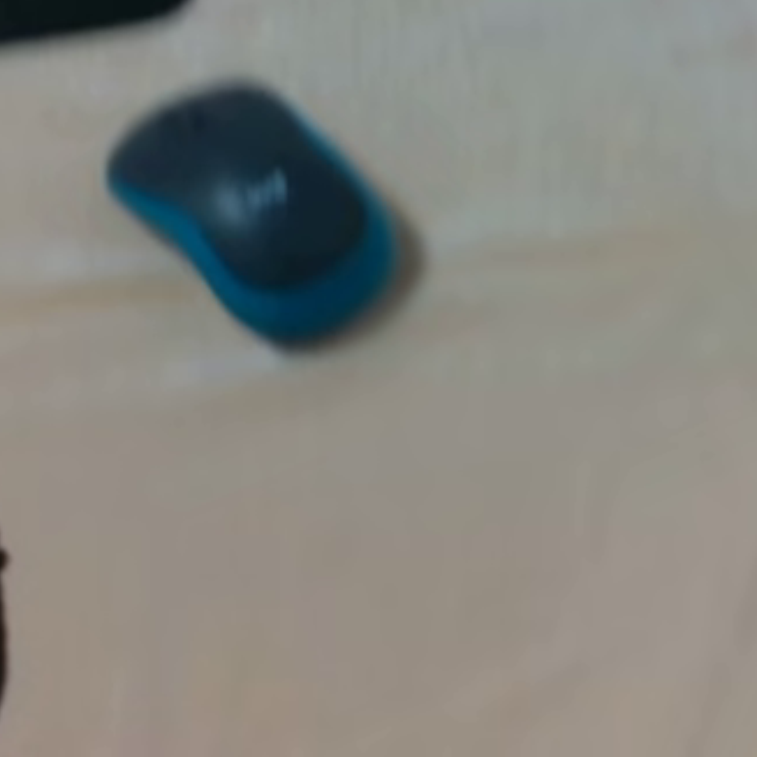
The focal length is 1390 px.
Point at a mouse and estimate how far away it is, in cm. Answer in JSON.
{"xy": [230, 172], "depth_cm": 38.0}
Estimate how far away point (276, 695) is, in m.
0.338
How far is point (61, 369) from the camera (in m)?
0.390
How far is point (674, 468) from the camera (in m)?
0.364
